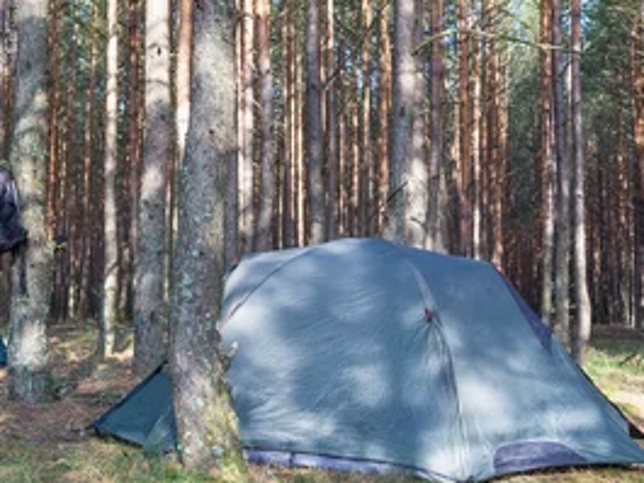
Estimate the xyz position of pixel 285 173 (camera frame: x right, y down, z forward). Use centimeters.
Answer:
(-98, -181, 2457)

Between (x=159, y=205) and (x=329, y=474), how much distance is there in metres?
5.00

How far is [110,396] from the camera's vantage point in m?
9.33

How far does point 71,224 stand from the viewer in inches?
1153

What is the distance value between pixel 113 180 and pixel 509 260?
25.5 meters

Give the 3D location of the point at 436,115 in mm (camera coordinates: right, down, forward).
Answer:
(1606, -1802, 13263)

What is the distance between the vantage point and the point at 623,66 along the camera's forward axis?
27663 millimetres

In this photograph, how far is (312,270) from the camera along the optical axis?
7.48 m

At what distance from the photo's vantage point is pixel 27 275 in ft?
27.8

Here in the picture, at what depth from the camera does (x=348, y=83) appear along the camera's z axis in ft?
86.1

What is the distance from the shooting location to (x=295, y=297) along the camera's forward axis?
736 cm

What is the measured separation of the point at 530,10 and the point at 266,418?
28314 mm

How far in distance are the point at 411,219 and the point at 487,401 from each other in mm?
3830

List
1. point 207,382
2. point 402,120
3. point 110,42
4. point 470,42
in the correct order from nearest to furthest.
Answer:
point 207,382 → point 402,120 → point 110,42 → point 470,42

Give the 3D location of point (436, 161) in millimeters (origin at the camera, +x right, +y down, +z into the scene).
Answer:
(1624, -1165, 13491)

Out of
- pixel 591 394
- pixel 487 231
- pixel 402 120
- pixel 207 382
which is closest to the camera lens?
pixel 207 382

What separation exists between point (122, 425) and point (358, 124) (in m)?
18.2

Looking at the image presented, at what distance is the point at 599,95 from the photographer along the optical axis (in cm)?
3287

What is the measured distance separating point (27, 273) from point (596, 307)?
3313cm

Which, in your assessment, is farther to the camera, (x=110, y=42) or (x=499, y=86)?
(x=499, y=86)

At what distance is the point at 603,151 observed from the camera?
3749cm

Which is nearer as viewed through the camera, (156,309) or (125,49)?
(156,309)

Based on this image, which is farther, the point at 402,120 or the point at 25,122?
the point at 402,120
